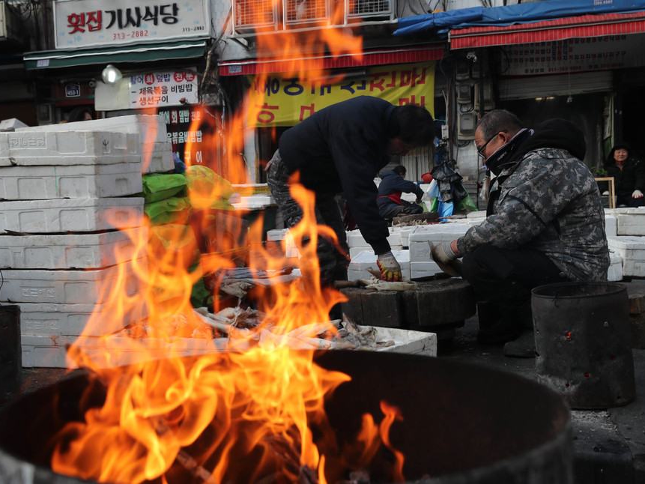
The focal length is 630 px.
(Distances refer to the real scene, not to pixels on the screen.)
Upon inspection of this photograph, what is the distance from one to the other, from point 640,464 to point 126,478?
6.92 feet

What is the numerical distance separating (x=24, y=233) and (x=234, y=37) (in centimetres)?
1012

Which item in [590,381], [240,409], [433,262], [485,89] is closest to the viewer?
[240,409]

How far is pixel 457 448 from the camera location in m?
1.95

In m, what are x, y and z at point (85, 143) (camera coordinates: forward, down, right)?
(4.31, -0.68, -1.63)

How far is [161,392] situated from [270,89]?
12303 millimetres

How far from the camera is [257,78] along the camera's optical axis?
45.5 feet

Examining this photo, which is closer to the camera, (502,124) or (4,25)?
(502,124)

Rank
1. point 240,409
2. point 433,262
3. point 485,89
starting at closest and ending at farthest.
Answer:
point 240,409
point 433,262
point 485,89

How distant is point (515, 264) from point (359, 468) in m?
2.31

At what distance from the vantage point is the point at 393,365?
7.11 feet

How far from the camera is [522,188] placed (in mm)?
3802

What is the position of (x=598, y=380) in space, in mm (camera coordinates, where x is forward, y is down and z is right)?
(3193, 705, 1409)

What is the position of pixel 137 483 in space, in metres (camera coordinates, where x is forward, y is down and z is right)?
(1.70, 0.65, -0.50)

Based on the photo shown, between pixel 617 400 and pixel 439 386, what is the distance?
1.68m

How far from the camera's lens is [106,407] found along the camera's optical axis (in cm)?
201

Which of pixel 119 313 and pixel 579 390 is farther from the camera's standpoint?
pixel 119 313

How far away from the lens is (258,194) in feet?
32.4

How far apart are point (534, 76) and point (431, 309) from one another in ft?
33.3

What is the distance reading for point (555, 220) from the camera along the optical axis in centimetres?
393

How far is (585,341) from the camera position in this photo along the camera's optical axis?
3.18m

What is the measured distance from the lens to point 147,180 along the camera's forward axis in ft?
16.8

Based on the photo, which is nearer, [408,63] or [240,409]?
[240,409]
